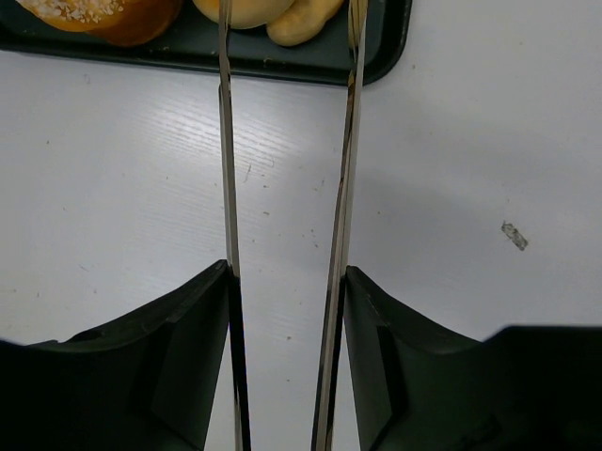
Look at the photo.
Suppose the seeded brown bun seen at (103, 14) were carried across to the other side of the gripper. Would the gripper then be to the right of it, as the camera sees it? Return JSON. Answer: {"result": "no"}
With 12 o'clock as straight ahead, which is closer to the direction of the seeded brown bun seen at (103, 14) for a viewer at the camera looking where it looks: 9 o'clock or 3 o'clock? Return JSON. Answer: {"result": "9 o'clock"}
